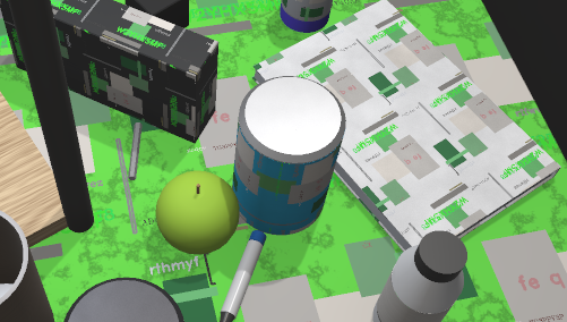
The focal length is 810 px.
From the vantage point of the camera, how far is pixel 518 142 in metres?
0.682

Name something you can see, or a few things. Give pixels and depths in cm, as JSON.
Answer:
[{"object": "bottle", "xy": [421, 290], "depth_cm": 52.2}]

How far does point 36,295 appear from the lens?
503 mm

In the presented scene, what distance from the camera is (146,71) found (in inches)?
24.29

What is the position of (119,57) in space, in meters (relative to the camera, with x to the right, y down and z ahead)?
(-0.126, -0.080, 0.617)

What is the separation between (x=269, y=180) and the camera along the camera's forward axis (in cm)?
56.4

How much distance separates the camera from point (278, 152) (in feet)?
1.771

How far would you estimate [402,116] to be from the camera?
0.685m

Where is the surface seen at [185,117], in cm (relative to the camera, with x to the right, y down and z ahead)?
(-7.9, -3.5, 64.4)

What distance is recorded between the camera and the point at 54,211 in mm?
602

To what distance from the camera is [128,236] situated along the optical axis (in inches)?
24.26
